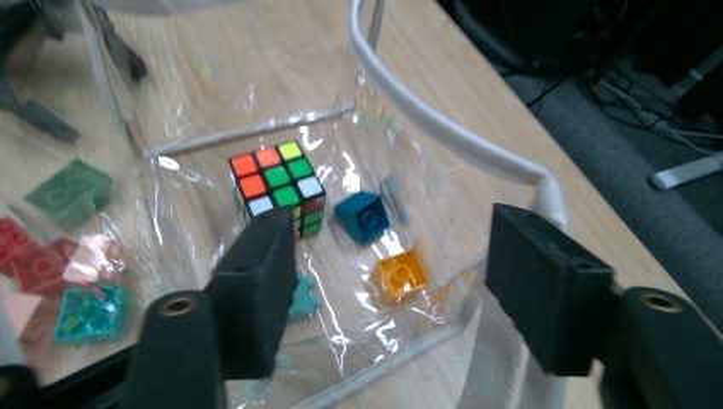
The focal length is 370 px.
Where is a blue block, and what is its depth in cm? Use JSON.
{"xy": [360, 212], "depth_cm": 30.7}
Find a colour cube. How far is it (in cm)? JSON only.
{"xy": [277, 183], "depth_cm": 26.4}
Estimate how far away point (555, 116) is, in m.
1.511
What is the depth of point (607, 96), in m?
1.649
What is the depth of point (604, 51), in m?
1.565
